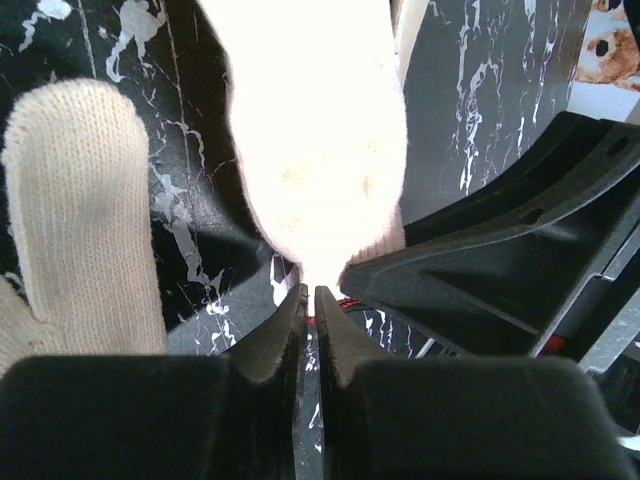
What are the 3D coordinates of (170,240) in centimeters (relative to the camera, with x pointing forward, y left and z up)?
(12.1, 4.4, 0.1)

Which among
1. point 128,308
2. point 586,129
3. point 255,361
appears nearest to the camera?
point 255,361

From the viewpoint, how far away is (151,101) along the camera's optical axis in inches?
4.07

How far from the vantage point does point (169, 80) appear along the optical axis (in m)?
0.10

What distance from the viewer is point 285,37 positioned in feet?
0.36

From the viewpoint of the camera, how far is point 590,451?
0.095ft

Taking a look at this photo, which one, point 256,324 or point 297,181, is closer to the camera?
point 297,181

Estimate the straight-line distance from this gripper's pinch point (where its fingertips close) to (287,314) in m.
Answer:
0.04

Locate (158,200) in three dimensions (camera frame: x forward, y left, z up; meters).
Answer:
(0.114, 0.045, 0.013)

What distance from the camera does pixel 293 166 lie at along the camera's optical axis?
130 mm

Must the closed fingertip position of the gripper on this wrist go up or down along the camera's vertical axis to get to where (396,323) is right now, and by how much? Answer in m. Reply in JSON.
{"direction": "down", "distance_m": 0.038}

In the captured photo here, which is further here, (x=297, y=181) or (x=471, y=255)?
(x=471, y=255)

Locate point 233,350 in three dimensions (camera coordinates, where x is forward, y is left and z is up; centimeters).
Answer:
(8.5, 1.7, -2.3)

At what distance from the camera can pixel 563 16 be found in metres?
0.33

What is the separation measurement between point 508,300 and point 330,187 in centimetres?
8.7

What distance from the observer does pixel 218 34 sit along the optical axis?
10.4cm

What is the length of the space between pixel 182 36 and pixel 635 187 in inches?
5.74

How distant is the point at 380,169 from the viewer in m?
0.14

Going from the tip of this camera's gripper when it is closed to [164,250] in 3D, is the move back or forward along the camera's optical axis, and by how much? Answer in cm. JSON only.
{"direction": "back", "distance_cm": 2.9}

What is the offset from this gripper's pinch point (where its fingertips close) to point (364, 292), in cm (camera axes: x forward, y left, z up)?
(2.5, -2.4, -0.3)

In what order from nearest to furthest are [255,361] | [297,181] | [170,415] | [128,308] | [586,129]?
[170,415] → [255,361] → [128,308] → [297,181] → [586,129]

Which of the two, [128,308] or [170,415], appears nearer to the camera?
[170,415]

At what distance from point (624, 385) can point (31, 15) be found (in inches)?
16.10

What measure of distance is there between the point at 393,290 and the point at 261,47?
0.11m

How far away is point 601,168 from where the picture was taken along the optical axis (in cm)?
13.0

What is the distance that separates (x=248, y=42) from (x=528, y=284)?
0.14m

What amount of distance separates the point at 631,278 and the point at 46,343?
0.18 meters
